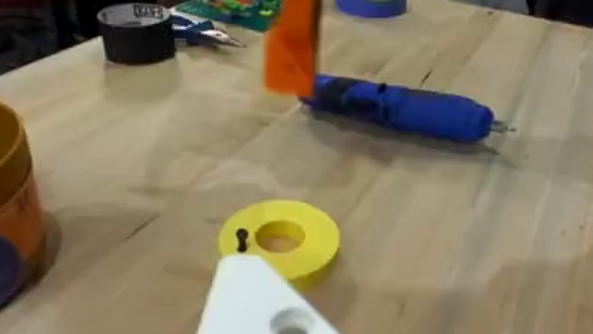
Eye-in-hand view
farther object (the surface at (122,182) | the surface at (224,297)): surface at (122,182)
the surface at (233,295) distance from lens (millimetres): 139
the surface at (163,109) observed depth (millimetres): 606
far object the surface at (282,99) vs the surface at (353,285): surface at (282,99)
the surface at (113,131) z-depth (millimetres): 566
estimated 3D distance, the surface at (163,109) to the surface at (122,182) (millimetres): 137
